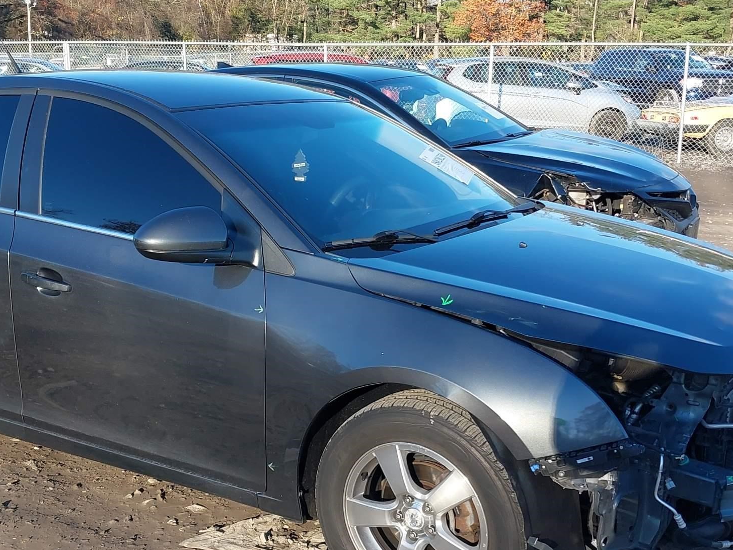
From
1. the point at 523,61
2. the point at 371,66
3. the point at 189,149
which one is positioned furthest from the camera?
the point at 523,61

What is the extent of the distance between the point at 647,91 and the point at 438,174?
16.2 meters

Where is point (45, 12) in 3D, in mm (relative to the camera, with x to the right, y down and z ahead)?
(-16793, -13679, 52505)

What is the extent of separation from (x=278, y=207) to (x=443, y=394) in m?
0.95

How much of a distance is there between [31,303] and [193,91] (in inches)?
44.1

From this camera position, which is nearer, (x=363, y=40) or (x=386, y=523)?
(x=386, y=523)

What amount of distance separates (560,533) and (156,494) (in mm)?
1974

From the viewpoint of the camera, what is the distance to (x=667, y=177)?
27.3 ft

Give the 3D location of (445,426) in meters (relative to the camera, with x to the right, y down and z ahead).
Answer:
(0.25, 0.48, 3.16)

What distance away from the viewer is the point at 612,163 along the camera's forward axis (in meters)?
8.42

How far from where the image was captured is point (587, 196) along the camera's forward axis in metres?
8.06

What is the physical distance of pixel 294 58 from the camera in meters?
21.9

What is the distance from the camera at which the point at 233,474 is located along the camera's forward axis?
12.0 ft

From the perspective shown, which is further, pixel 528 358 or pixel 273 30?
pixel 273 30

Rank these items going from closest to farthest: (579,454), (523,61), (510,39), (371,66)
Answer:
(579,454), (371,66), (523,61), (510,39)

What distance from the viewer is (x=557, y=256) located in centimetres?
380

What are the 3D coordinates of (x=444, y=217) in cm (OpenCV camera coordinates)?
(32, -23, 414)

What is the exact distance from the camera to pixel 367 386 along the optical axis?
3.34 metres

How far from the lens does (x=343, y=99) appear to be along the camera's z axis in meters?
4.86

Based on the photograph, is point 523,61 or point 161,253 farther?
point 523,61

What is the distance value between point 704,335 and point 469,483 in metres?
0.88

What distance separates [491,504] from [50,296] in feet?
6.31

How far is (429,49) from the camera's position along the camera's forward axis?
33.1 m
